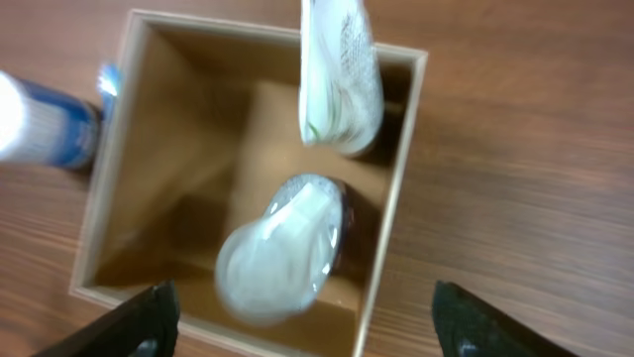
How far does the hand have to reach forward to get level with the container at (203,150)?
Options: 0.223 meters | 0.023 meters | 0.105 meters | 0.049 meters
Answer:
0.223 meters
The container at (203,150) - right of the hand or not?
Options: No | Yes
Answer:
No
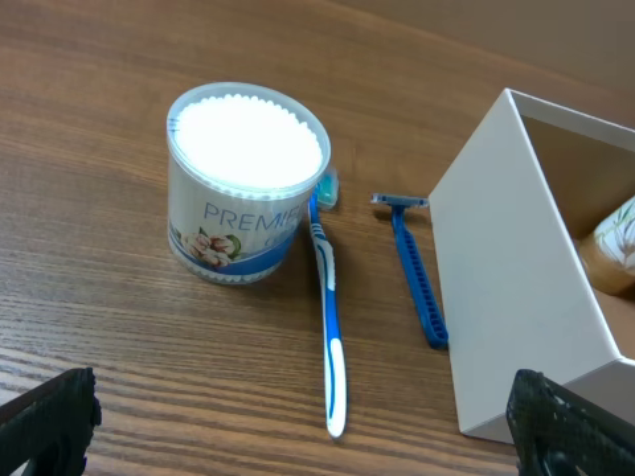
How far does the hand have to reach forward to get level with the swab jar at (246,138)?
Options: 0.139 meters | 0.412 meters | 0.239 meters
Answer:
0.139 meters
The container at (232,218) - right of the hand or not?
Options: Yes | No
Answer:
No
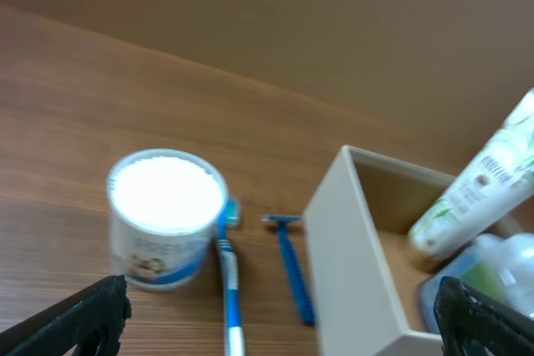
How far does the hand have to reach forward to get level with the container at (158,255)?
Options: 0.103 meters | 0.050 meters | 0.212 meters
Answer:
0.103 meters
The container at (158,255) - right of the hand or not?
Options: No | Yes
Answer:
No
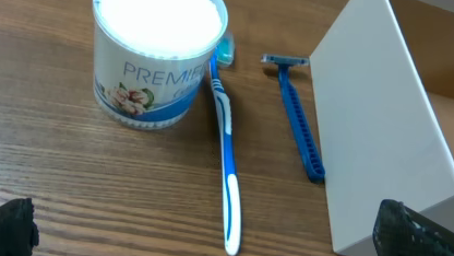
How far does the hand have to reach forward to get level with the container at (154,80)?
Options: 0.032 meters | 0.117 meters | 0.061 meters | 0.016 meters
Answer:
0.117 meters
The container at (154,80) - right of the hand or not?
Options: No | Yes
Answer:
No
